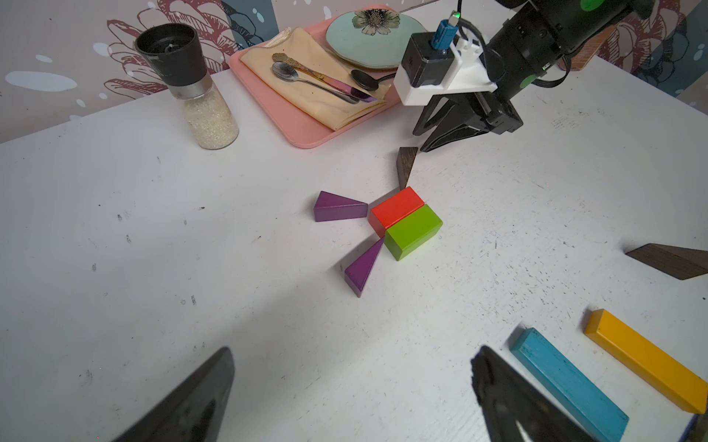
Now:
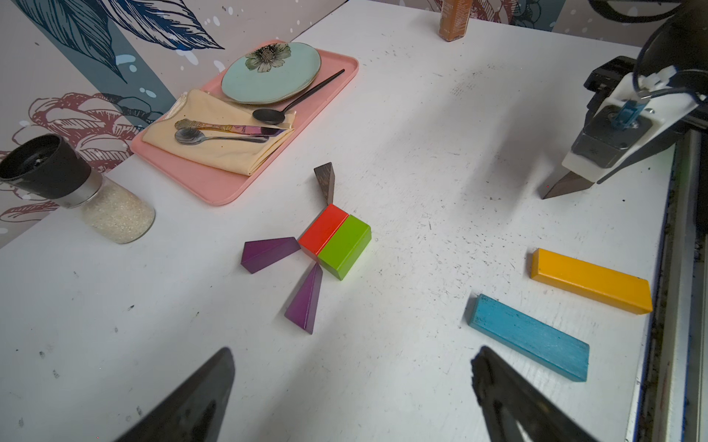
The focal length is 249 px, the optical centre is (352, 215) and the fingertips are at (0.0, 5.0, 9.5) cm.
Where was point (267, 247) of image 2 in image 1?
[339, 203]
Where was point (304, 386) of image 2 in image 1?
[342, 340]
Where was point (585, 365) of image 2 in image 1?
[619, 433]
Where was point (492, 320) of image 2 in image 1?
[538, 356]
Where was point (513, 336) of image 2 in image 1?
[554, 378]
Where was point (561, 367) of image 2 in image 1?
[595, 426]
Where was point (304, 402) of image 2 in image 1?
[339, 353]
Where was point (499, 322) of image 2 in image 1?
[545, 360]
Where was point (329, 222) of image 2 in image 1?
[405, 203]
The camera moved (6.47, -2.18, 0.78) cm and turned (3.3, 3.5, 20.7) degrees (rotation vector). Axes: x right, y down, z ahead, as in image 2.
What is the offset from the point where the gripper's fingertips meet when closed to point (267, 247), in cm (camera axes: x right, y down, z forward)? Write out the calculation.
Match in image 1: (339, 203)
Lens distortion: small
Without the rotation = (339, 203) rotated by (-3.3, -3.5, -20.7) degrees = (323, 225)
Disparity in x = 323 - 267 = 56 px
Pixels from centre = 323 - 352 = -29 px
Depth = (focal length * move right - pixels from centre * move ahead) / disparity = (249 * 6.47 - (-29) * 0.78) / 56 = (1611.03 - (-22.62)) / 56 = 1633.65 / 56 = 29.2 cm
Right of the camera ~ -10.0 cm
Down from the camera ~ 3.5 cm
Offset = (right, down, depth) - fingertips = (-10.0, 3.5, 29.2) - (0.0, 5.0, 9.5) = (-10.0, -1.5, 19.7) cm
Would closing now pinch that exact spot? no
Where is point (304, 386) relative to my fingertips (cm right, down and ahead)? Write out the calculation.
Match in image 1: (342, 340)
Lens distortion: small
Without the rotation = (342, 340) rotated by (-3.3, -3.5, -20.7) degrees = (375, 356)
Disparity in x = 375 - 304 = 71 px
Pixels from centre = 375 - 352 = 23 px
Depth = (focal length * move right - pixels from centre * move ahead) / disparity = (249 * 6.47 - 23 * 0.78) / 71 = (1611.03 - 17.94) / 71 = 1593.09 / 71 = 22.4 cm
Right of the camera ~ -4.4 cm
Down from the camera ~ 14.5 cm
Offset = (right, down, depth) - fingertips = (-4.4, 14.5, 22.4) - (0.0, 5.0, 9.5) = (-4.4, 9.5, 12.9) cm
Would closing now pinch that exact spot? no
